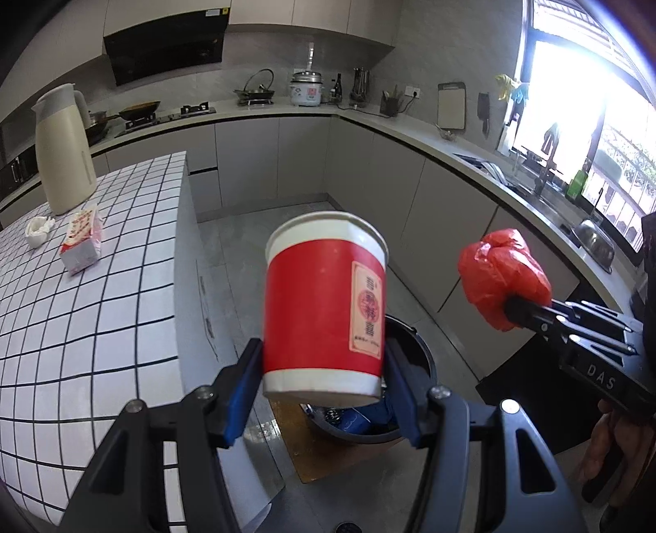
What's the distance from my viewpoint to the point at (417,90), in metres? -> 1.371
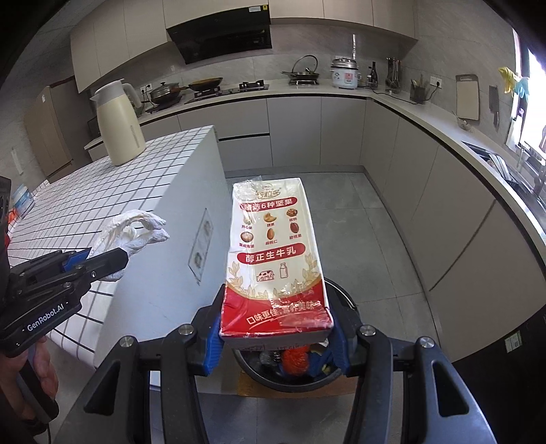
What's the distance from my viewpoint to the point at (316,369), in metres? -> 0.393
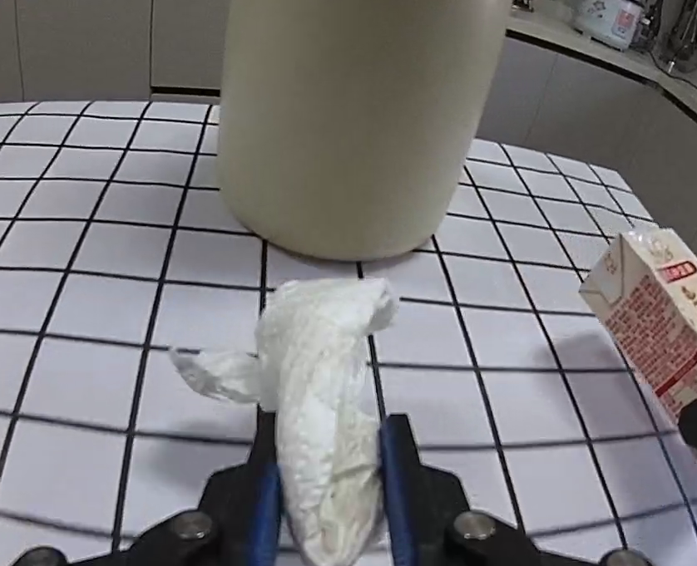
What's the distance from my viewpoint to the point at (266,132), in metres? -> 0.223
